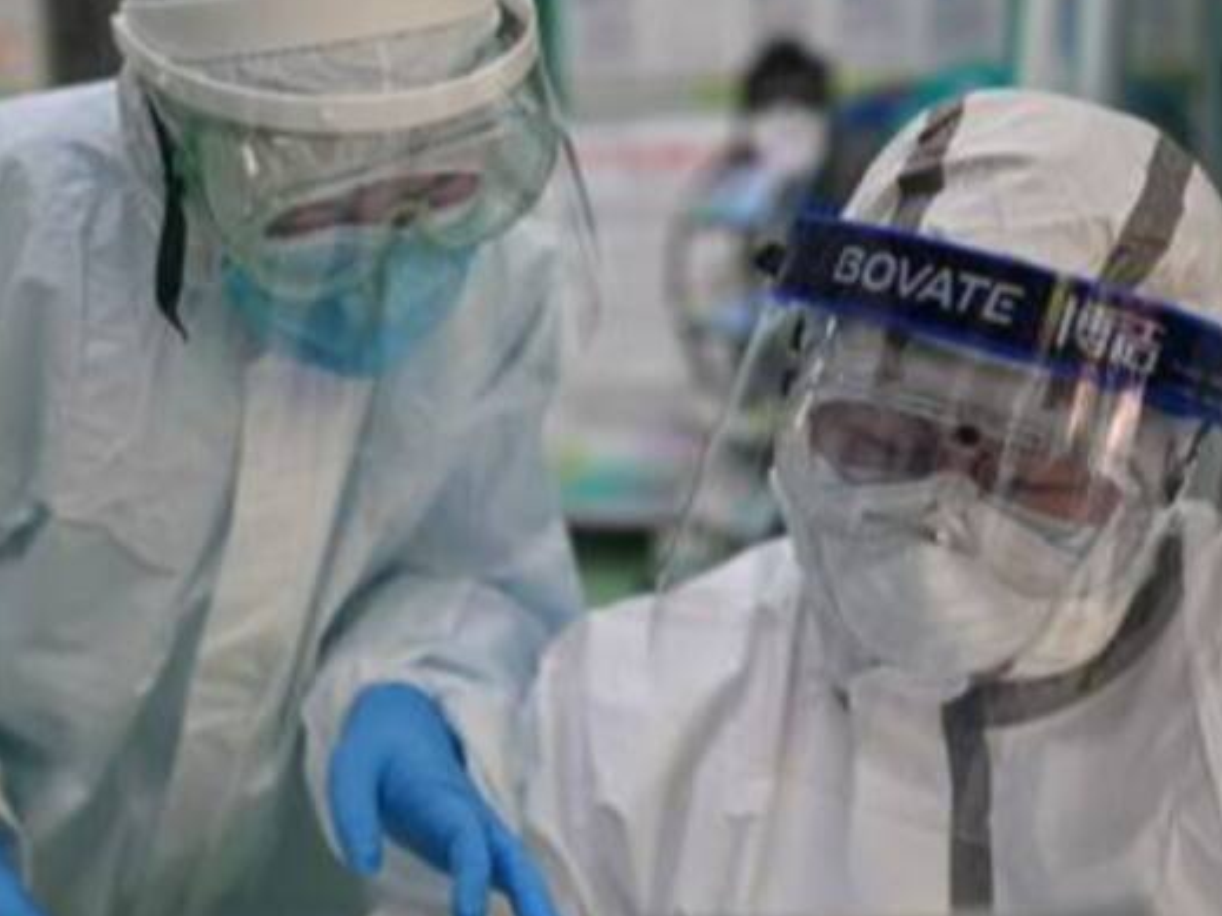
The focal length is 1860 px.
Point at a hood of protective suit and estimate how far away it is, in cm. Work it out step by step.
Pixel: (1053, 227)
Edges: (945, 684), (1086, 104)
Apparent size = √((1086 − 945)² + (684 − 104)²) = 597 px
Real size ≈ 30.2 cm
Distance = focal length × real size / apparent size = 1860 × 30.2 / 597 = 94.1 cm
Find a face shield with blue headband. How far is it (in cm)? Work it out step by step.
Pixel: (980, 408)
Edges: (933, 681), (1037, 97)
Apparent size = √((1037 − 933)² + (681 − 97)²) = 593 px
Real size ≈ 29.7 cm
Distance = focal length × real size / apparent size = 1860 × 29.7 / 593 = 93.2 cm
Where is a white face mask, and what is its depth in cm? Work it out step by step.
Pixel: (961, 575)
Edges: (792, 538), (1121, 613)
Apparent size = √((1121 − 792)² + (613 − 538)²) = 337 px
Real size ≈ 17.2 cm
Distance = focal length × real size / apparent size = 1860 × 17.2 / 337 = 94.9 cm
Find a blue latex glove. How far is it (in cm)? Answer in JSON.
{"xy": [432, 813], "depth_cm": 105.8}
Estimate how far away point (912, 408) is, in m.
0.938
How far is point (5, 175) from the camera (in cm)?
114.2
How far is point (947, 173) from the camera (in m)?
0.957
